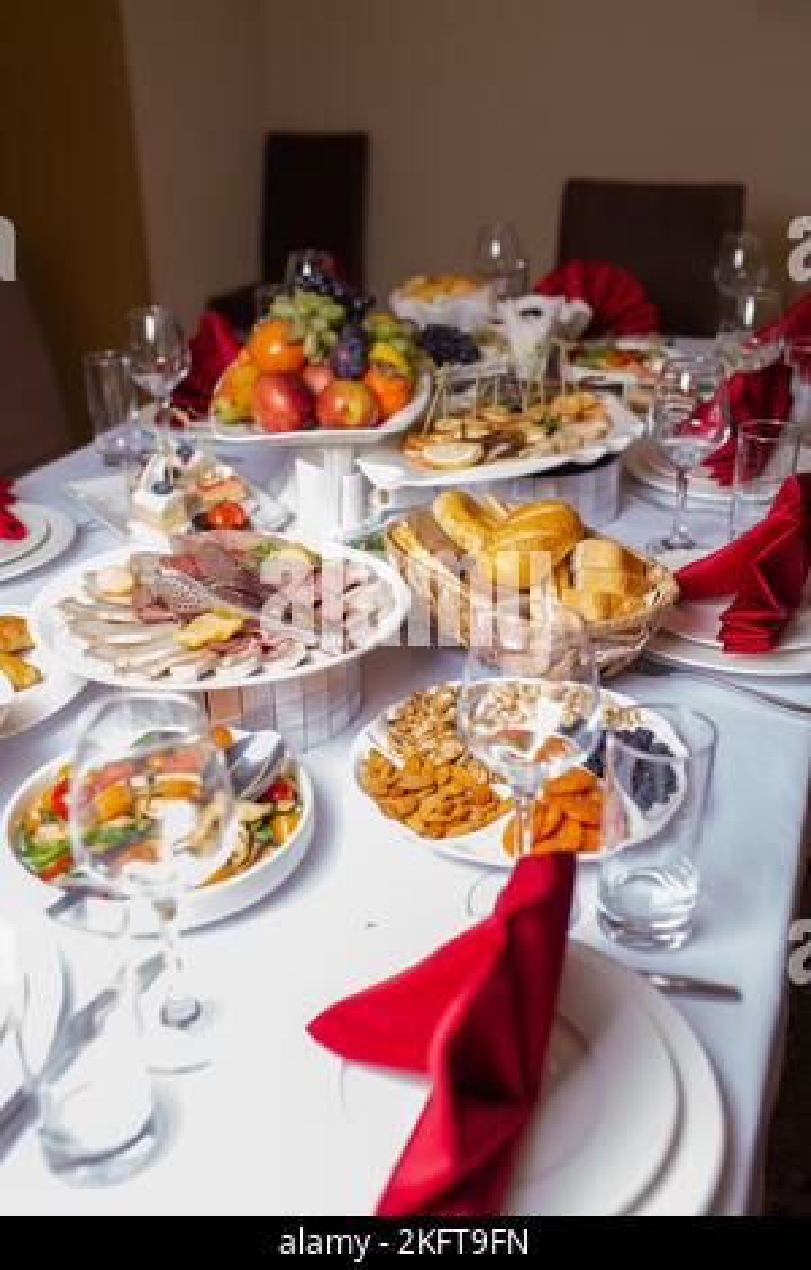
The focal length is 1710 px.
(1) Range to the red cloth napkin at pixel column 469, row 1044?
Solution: 1030 mm.
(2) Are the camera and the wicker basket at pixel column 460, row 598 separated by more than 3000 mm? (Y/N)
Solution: N.
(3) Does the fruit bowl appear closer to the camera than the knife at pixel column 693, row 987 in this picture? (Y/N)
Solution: N.
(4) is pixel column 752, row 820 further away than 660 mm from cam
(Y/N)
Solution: Y.
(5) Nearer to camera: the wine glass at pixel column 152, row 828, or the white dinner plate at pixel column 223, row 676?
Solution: The wine glass.
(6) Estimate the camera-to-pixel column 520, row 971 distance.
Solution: 1056 mm.
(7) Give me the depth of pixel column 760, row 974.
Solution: 1169 mm.
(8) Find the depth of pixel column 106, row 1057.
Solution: 1100 mm.
